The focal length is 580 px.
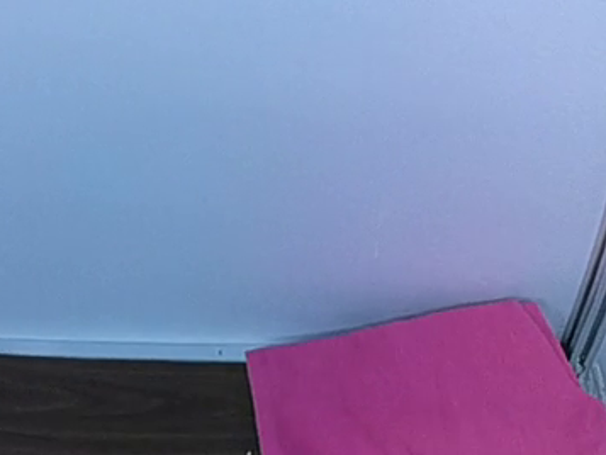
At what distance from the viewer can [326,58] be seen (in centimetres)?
38.0

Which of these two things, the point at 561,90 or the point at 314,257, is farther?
the point at 314,257

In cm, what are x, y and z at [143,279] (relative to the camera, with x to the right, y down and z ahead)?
(-14.4, 4.6, 50.5)

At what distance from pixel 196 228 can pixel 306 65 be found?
0.553 feet

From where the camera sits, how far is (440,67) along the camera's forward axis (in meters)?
0.379

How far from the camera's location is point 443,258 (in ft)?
1.577

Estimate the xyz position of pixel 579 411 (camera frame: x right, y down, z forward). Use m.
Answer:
(0.221, 0.138, 0.403)

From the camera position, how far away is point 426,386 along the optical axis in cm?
44.3

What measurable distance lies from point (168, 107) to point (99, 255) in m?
0.165

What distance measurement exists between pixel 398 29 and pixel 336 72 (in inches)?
2.03

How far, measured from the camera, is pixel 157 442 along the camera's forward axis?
454 millimetres

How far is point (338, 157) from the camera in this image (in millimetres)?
426

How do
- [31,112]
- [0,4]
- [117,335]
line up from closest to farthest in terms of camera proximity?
[0,4] < [31,112] < [117,335]

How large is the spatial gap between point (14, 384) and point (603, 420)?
536mm

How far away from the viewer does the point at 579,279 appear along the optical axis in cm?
48.7

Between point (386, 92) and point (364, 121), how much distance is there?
0.027 m

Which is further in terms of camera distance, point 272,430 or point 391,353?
point 391,353

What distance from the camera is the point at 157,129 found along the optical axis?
41.7 centimetres

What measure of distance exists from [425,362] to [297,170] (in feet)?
0.613

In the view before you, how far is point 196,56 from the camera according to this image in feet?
1.253

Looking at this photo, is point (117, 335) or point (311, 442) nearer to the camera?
point (311, 442)

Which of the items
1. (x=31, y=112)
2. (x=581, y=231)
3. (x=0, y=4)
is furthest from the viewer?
(x=581, y=231)

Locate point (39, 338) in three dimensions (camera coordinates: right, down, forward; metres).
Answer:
(-0.278, 0.116, 0.558)
